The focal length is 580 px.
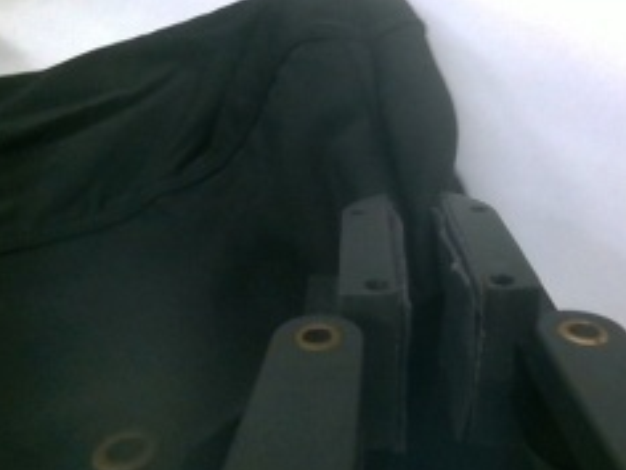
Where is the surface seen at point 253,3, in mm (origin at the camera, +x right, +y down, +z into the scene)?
(-20, -80, 198)

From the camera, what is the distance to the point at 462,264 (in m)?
0.086

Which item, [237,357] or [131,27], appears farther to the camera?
[131,27]

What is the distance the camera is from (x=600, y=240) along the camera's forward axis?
0.147 metres

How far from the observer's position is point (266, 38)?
0.188 metres

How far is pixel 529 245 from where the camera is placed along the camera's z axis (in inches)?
5.94

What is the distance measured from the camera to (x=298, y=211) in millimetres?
161

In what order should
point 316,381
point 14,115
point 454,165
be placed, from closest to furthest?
point 316,381 → point 454,165 → point 14,115

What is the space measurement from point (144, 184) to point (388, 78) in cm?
8.1

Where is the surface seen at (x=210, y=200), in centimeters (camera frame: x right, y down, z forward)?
(-3.0, -1.0, 17.3)

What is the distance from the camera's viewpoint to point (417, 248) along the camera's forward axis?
0.128 m

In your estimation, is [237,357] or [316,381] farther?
[237,357]

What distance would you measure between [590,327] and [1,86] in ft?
0.710

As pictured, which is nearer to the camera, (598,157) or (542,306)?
(542,306)

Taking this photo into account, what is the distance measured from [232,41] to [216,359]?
10.8 cm

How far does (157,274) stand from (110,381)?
0.105 feet

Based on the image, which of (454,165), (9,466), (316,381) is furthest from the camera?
(454,165)

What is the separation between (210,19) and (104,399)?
0.129 meters

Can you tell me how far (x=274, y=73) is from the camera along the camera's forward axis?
0.182m

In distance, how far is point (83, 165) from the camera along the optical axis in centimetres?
18.7

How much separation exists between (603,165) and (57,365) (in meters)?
0.156

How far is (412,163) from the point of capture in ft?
0.495

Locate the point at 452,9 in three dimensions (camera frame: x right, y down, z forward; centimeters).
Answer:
(5.0, -8.1, 20.0)
